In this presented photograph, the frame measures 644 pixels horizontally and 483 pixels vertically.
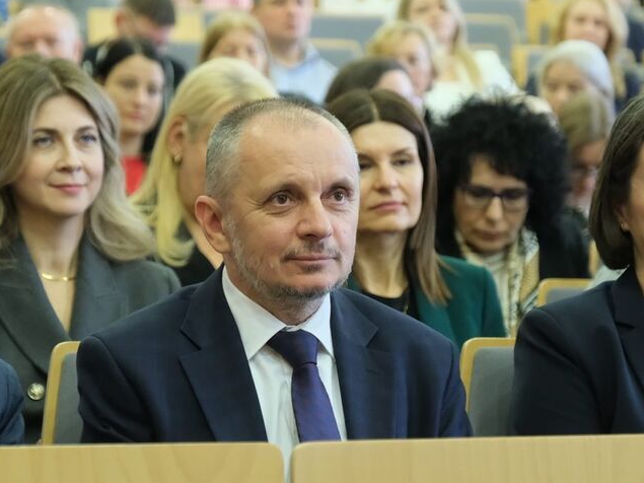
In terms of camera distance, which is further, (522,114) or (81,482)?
(522,114)

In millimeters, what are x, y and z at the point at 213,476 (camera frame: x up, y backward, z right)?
(-253, -1763, -117)

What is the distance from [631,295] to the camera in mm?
2658

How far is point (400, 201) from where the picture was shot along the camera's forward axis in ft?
10.7

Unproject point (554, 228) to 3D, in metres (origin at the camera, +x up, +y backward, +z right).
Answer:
(0.03, -3.92, 0.55)

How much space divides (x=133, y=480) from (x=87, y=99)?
163 centimetres

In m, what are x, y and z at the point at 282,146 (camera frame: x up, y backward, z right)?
(0.14, -2.34, -0.06)

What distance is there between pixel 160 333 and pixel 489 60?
4698 millimetres

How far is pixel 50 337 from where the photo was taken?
298 cm

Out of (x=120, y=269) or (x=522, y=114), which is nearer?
(x=120, y=269)

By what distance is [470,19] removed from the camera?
779cm

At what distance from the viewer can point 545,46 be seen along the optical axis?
7.80m

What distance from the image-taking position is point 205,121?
3660mm

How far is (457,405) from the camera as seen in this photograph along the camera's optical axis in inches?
95.7

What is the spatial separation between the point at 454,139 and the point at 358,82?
0.50m

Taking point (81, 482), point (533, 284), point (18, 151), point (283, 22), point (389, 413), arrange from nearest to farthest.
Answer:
point (81, 482) → point (389, 413) → point (18, 151) → point (533, 284) → point (283, 22)

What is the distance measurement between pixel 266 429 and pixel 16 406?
15.4 inches

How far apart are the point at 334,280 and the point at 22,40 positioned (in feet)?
10.6

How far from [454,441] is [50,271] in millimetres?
1519

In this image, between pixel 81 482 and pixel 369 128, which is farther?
pixel 369 128

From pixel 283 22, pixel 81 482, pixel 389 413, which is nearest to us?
pixel 81 482

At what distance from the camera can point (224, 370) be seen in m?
2.31

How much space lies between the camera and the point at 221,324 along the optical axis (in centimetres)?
236
